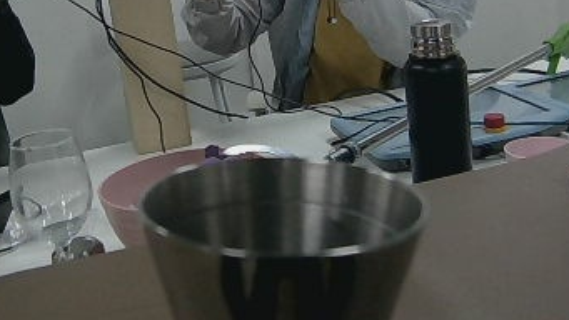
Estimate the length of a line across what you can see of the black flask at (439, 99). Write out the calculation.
True size ≈ 6.6 cm
Opposite edges: (408, 102), (468, 97)
Apparent size = √((468 − 408)² + (102 − 97)²) = 60 px
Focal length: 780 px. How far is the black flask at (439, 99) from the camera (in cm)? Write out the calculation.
Distance from the camera = focal length × true size ÷ apparent size = 780 × 6.6 ÷ 60 = 85.8 cm
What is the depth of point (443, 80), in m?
0.87
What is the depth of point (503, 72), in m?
1.21
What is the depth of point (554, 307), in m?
0.51
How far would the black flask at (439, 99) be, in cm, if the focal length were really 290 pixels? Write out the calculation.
Distance from the camera = focal length × true size ÷ apparent size = 290 × 6.6 ÷ 60 = 31.9 cm
